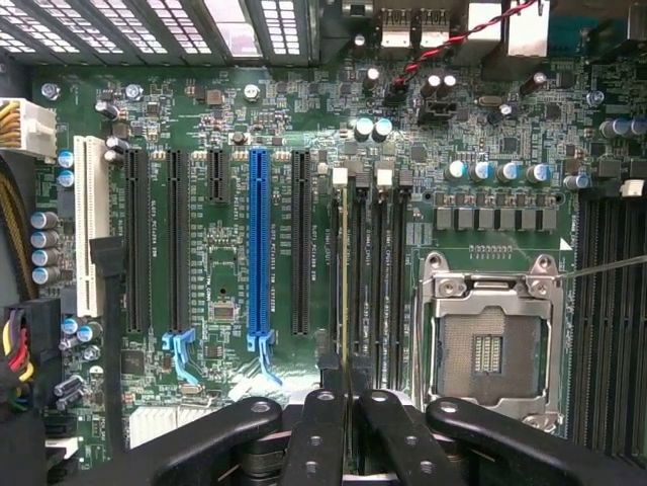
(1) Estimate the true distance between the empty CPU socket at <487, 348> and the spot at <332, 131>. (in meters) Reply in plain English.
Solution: The actual distance between the empty CPU socket at <487, 348> and the spot at <332, 131> is close to 0.136 m.
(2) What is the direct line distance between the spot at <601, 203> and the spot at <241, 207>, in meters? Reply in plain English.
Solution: The distance of the spot at <601, 203> from the spot at <241, 207> is about 0.181 m.
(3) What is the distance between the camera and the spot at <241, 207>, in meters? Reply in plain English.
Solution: The range from the camera to the spot at <241, 207> is 0.201 m.
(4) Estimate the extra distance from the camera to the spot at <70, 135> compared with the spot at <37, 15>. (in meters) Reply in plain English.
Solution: From the camera, the spot at <70, 135> is more distant than the spot at <37, 15> by 0.047 m.
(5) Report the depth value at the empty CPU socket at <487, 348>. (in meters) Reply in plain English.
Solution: The distance between the lens and the empty CPU socket at <487, 348> is 0.202 m.
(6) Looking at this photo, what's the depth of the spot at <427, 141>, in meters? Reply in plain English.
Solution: In this image, the depth of the spot at <427, 141> is roughly 0.199 m.
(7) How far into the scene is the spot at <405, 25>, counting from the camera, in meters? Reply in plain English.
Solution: From the lens, the spot at <405, 25> is about 0.180 m away.
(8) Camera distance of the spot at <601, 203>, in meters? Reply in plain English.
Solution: The spot at <601, 203> is at a depth of 0.198 m.
